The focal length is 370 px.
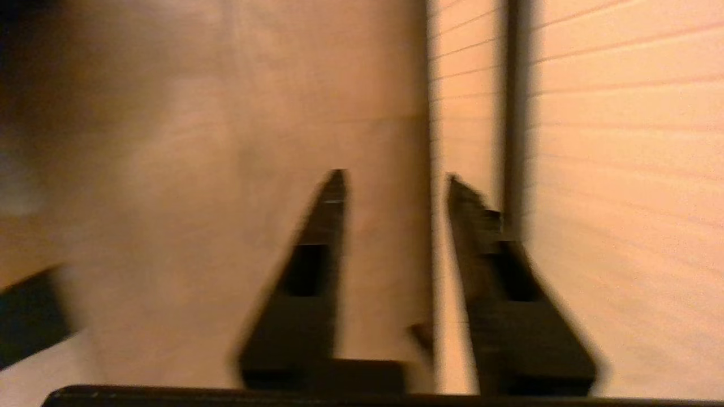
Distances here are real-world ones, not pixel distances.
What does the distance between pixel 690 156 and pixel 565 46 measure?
0.093m

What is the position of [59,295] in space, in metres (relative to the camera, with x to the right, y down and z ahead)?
(-0.364, 0.109, 0.431)

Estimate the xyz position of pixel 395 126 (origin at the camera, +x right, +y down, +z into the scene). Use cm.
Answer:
(4.4, -11.1, 51.5)

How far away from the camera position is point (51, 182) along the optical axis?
407 millimetres

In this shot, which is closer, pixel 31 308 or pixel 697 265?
pixel 697 265

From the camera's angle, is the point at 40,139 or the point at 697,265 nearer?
the point at 697,265

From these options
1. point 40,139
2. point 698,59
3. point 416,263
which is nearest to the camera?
point 698,59

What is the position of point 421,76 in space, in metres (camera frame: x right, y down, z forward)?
(0.080, -0.180, 0.511)

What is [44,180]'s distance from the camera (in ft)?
1.326

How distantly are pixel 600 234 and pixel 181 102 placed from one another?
0.439 metres

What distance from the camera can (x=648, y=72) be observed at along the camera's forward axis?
0.175 m

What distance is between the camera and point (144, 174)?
0.434m

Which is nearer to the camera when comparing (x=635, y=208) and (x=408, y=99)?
(x=635, y=208)

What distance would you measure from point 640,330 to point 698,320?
3.3 centimetres

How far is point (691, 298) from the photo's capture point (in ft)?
0.565

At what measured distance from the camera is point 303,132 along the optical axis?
0.478 metres

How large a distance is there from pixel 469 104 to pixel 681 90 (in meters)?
0.173

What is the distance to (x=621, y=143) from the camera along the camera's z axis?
19.1cm

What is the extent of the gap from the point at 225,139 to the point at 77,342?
1.023 ft

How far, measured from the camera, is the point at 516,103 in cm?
24.9

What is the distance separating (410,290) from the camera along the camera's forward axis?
58.1 cm

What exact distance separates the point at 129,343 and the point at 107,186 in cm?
20.5

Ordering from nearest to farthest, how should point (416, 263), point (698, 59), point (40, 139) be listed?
point (698, 59), point (40, 139), point (416, 263)
